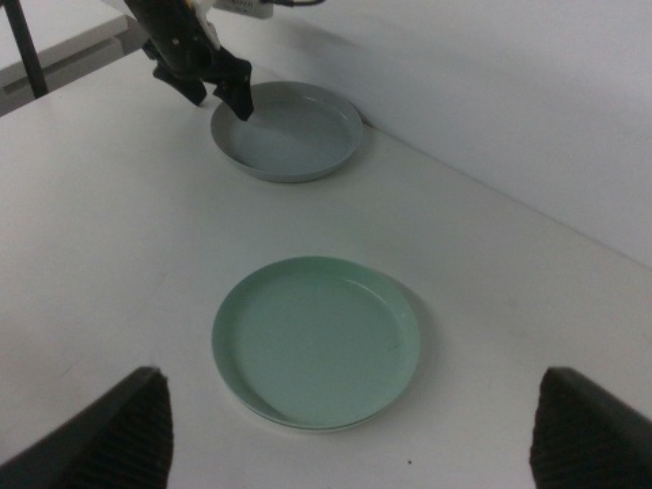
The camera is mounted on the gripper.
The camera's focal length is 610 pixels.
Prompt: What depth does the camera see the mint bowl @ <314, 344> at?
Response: approximately 546 mm

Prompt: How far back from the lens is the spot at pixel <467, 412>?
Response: approximately 518 mm

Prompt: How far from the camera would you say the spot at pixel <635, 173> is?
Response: approximately 589 mm

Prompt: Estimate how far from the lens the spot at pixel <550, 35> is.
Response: approximately 566 mm

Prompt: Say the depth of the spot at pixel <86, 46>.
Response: approximately 939 mm

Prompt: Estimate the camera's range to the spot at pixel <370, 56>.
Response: approximately 717 mm

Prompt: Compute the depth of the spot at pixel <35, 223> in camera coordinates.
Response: approximately 639 mm

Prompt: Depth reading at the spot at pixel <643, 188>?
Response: approximately 592 mm

